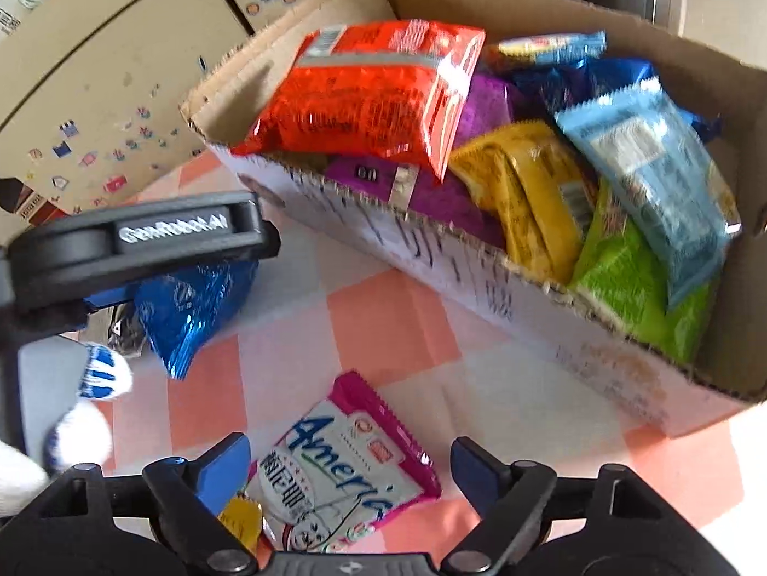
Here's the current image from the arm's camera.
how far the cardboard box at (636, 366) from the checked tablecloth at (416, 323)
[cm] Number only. 10.3
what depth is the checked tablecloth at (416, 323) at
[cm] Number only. 18.7
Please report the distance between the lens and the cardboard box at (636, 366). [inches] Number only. 4.0
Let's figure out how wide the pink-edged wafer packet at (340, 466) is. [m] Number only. 0.068
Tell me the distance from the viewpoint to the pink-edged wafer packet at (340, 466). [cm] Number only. 15.6
